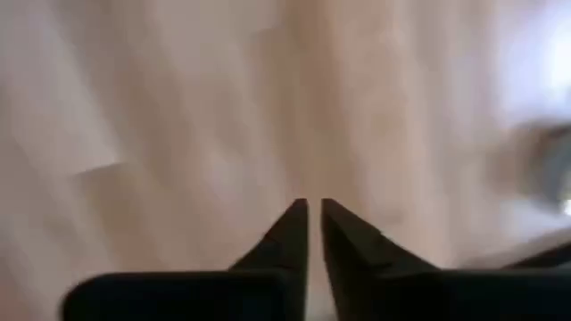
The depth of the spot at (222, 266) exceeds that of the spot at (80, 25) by 5.3 cm.
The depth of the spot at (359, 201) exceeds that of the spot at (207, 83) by 4.1 cm.
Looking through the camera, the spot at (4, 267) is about 19.5 cm away.
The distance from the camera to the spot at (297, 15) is 19.4 cm.
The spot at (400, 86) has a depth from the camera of 21.9 cm.
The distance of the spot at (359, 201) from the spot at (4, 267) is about 25.6 cm.
